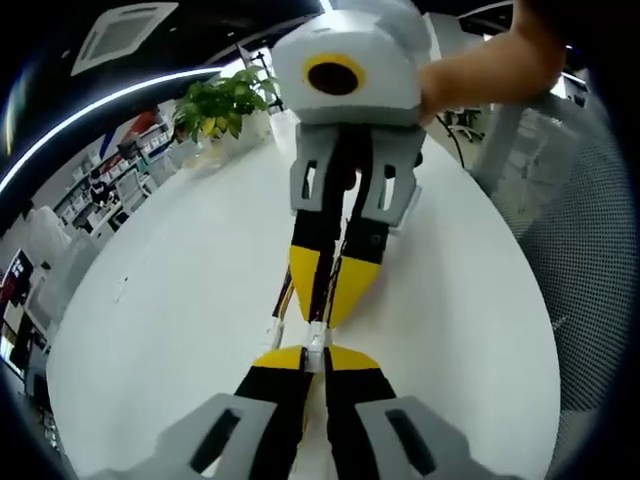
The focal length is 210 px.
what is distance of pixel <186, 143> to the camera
Depth: 120.8 centimeters.

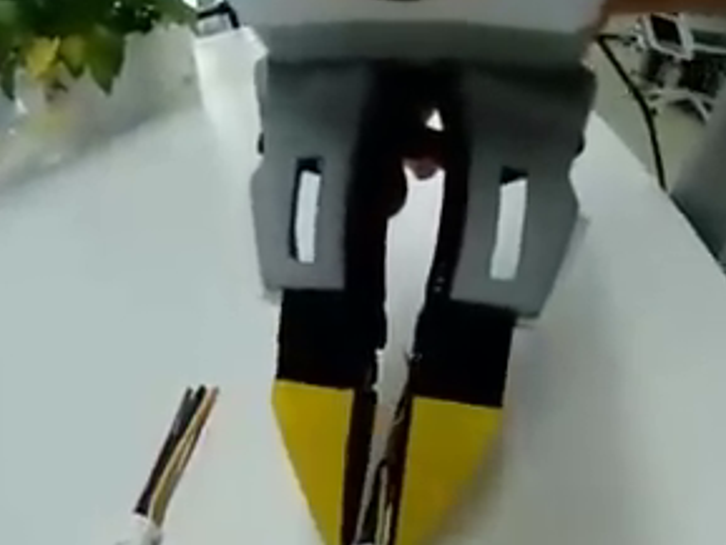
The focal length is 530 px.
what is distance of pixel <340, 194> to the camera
Depth: 13.0 centimeters.

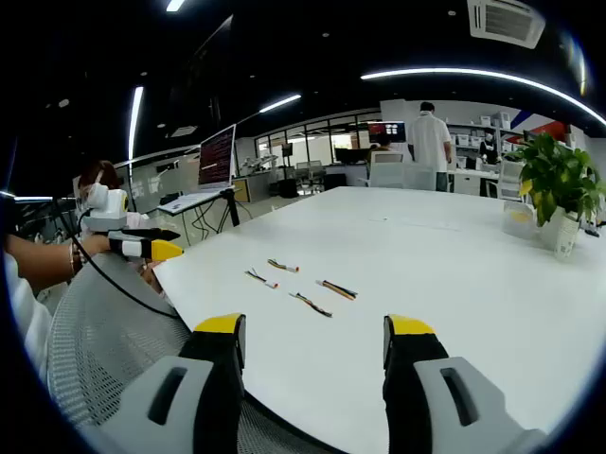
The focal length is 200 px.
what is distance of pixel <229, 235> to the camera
Depth: 65.9 centimeters.

